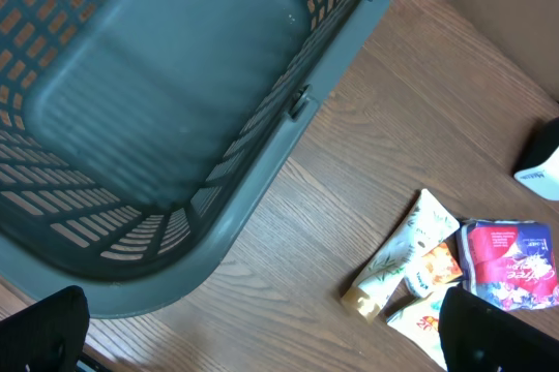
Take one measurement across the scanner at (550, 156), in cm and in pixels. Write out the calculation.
Real size ~ 12.5 cm
Opposite edges: (550, 121), (550, 199)
Size in pixels = 199 - 121 = 78 px
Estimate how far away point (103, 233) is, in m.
0.256
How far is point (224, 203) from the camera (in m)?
0.186
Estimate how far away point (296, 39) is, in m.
0.462
